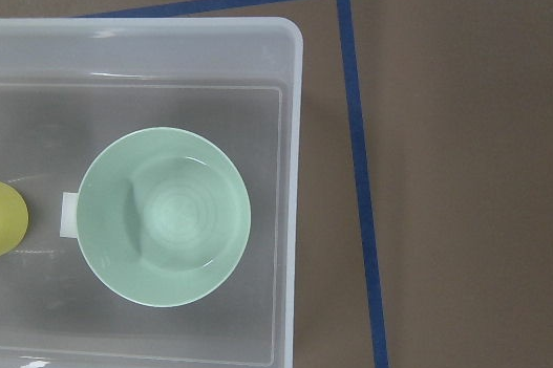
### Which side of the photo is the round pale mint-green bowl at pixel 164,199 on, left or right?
left

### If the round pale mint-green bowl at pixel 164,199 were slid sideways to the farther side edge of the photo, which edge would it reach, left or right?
right

